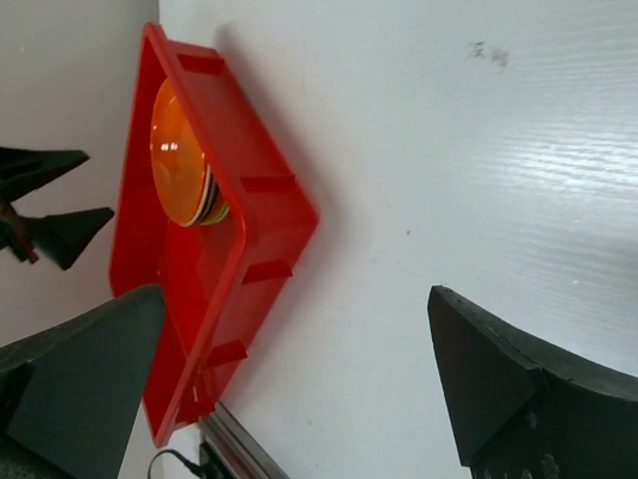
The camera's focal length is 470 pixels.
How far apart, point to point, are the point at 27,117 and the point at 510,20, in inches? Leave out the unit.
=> 25.8
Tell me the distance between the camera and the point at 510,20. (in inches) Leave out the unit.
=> 9.2
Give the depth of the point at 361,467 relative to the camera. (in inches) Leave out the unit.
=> 14.6
